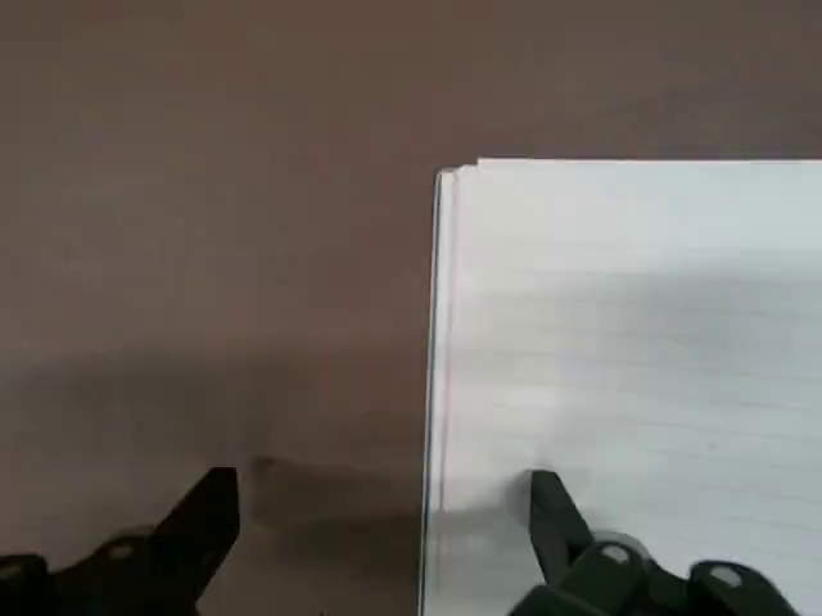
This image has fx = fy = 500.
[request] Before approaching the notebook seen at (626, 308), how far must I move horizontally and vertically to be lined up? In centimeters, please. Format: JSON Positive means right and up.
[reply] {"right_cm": 6.8, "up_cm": 5.4}
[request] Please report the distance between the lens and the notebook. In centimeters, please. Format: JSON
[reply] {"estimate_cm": 13.9}
